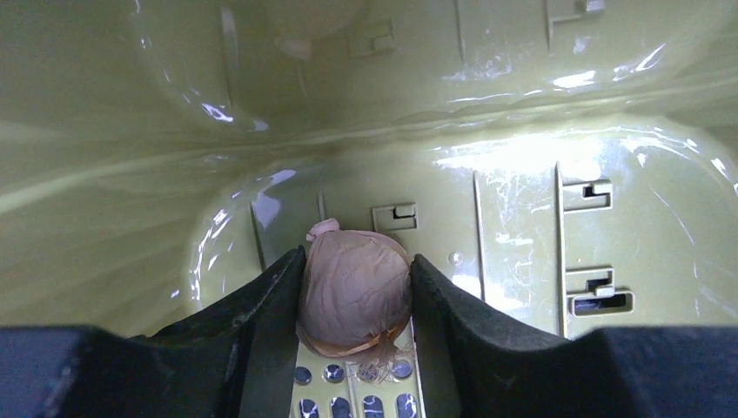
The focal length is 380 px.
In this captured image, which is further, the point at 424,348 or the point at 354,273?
the point at 354,273

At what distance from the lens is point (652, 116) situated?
138mm

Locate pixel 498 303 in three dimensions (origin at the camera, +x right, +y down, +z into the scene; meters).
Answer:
(0.058, 0.039, 0.161)

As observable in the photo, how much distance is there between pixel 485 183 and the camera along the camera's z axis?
152 mm

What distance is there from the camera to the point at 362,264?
0.128m

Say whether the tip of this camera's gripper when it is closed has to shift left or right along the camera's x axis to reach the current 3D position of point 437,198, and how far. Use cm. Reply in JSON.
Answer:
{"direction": "right", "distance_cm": 3.3}

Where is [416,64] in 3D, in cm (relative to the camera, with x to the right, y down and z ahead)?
(2.2, -5.9, 15.0)

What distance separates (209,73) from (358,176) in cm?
7.8

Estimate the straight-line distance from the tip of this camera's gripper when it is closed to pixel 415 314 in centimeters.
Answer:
3.7

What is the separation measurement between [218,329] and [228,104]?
115mm

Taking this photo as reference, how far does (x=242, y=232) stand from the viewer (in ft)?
0.544

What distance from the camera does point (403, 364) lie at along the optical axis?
17.2 cm

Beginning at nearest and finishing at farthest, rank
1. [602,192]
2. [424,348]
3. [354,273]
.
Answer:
[424,348] → [354,273] → [602,192]

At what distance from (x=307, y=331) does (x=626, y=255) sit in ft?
0.426

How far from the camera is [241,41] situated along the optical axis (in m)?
0.156

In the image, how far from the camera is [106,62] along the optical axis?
156 mm

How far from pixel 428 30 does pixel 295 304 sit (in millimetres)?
115

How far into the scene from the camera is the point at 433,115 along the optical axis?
149 millimetres

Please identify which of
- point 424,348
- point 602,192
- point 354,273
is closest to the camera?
point 424,348

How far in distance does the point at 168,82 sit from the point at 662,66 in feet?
0.654

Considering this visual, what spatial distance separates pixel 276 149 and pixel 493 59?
0.094 metres

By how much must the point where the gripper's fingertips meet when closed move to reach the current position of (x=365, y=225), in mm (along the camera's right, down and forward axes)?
(4, -13, 10)

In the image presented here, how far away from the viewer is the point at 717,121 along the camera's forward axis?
13.3cm

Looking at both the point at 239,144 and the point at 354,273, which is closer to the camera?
the point at 354,273

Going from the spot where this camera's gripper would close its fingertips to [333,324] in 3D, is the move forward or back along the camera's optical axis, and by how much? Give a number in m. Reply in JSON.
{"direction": "back", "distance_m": 0.027}

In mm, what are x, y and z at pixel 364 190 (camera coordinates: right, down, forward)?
(1, -9, 157)
